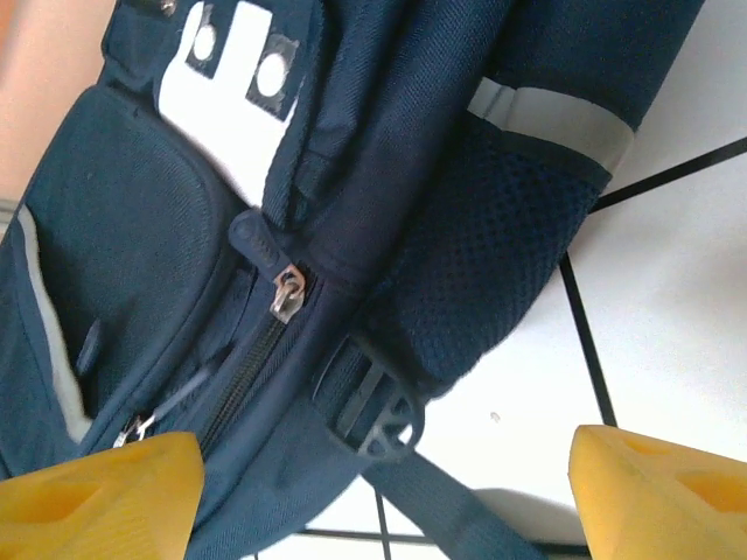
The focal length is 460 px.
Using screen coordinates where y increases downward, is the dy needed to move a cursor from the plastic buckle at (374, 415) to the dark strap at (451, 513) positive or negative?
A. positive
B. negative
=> A
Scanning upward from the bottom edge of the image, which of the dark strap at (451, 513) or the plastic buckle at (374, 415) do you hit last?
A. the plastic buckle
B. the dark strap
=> A
